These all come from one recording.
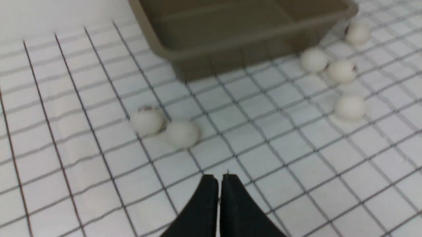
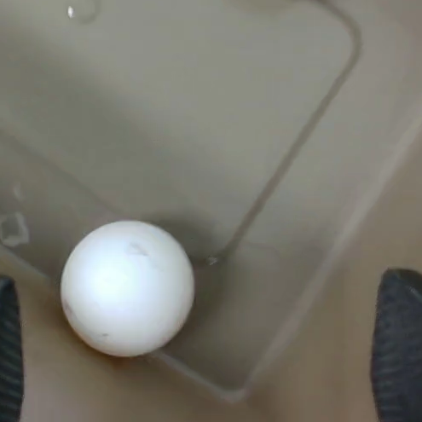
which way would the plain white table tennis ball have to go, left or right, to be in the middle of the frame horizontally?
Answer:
right
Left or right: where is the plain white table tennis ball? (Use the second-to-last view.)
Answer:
right
